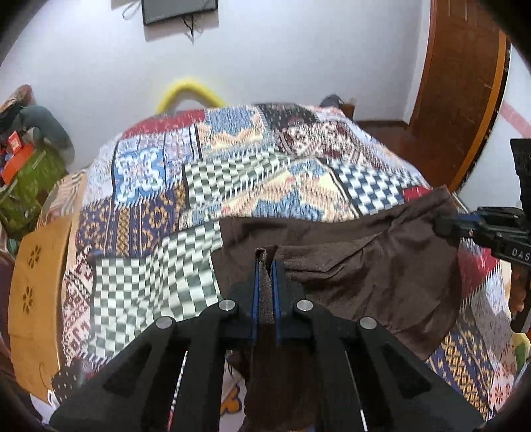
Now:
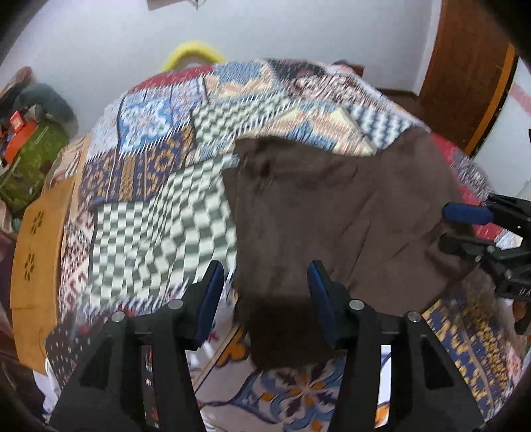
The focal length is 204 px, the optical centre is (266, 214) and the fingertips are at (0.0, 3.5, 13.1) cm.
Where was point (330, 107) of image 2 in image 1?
[319, 170]
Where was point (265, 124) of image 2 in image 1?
[254, 187]
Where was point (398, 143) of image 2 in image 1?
[385, 212]
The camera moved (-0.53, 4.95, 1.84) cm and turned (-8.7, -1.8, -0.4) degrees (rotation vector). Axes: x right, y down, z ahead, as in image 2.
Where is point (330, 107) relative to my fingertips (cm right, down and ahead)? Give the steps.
Match in image 1: (319, 170)
Lens distortion: too large to triangulate
Depth by eye ≈ 26.7 cm
Right of the camera ≈ 9.6 cm
Down from the camera ≈ -16.0 cm
From the fingertips = (right, down, depth) - fingertips = (9.6, -16.0, 26.7) - (0.0, 3.5, 13.1) = (9.6, -19.5, 13.6) cm
Would closing now pinch that exact spot? no
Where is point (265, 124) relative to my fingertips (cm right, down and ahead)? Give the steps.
Match in image 1: (254, 187)
Lens distortion: too large to triangulate
Depth by eye ≈ 30.1 cm
Right of the camera ≈ -0.2 cm
Down from the camera ≈ -14.2 cm
From the fingertips = (right, down, depth) - fingertips = (-0.2, -14.2, 30.1) - (0.0, 3.5, 13.1) = (-0.2, -17.7, 17.0) cm
Would closing now pinch that exact spot? no
